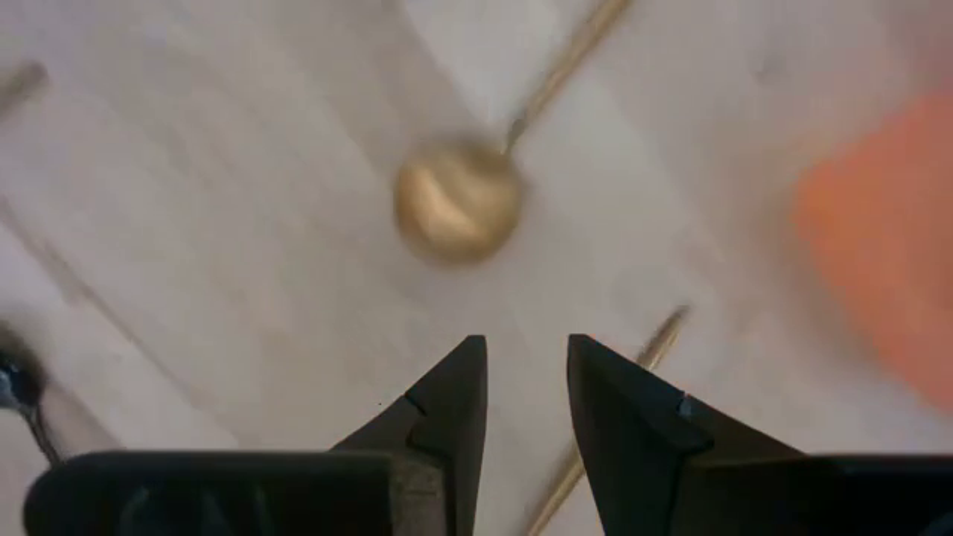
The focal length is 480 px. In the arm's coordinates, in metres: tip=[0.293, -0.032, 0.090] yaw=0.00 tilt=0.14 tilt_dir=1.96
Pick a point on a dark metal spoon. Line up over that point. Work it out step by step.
Dark metal spoon: pixel (21, 372)
Going straight down, the gripper lands at: (515, 260)
Error right in the image ≈ -0.233 m
Error up in the image ≈ -0.055 m
Image right, in the arm's axes = (cos(yaw), sin(yaw)) = (cos(0.00), sin(0.00)) = (1.000, 0.000)
Image up, in the arm's axes = (-sin(yaw), cos(yaw)) = (0.000, 1.000)
Move = error right × image right + error up × image up = -0.233 × (1.000, 0.000) + (-0.055) × (0.000, 1.000) = (-0.233, -0.055) m
Goal = tip + move = (0.293, -0.032) + (-0.233, -0.055) = (0.060, -0.087) m
Length of the move = √((-0.233)² + (-0.055)²) = 0.239 m
Lined up before moving (within 0.02 m)? 0.239 ≥ 0.02, so no
